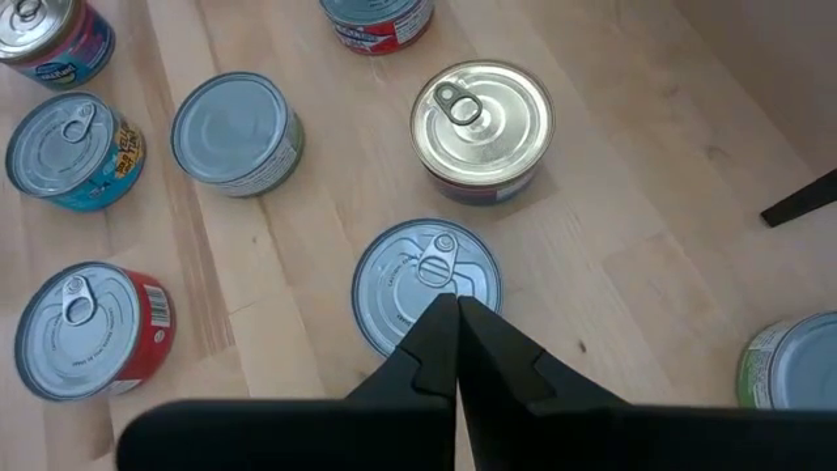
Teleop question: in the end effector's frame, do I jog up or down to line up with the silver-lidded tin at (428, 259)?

Move the gripper down.

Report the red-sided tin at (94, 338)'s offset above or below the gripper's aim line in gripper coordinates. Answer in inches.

Move 3.7 inches down.

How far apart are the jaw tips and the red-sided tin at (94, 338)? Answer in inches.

Close to 10.5 inches.

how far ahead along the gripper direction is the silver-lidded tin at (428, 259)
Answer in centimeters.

13.0 centimeters in the pointing direction.

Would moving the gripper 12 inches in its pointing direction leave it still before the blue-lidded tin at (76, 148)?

Nope

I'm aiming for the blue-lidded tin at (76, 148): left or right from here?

Left, judging by the image.

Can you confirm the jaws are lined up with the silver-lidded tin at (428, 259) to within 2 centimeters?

Nope

